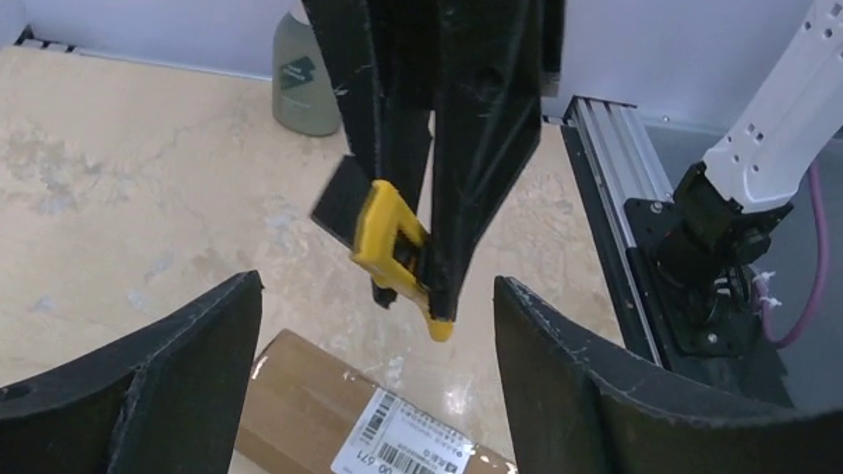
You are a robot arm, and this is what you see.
Prompt: To line up with the box at (366, 456), does the gripper go right or left?
[A] right
[B] left
Response: B

Prompt: Does the white shipping label lie more than 60 centimeters away from the gripper's fingertips in a direct line?
[A] No
[B] Yes
Response: A

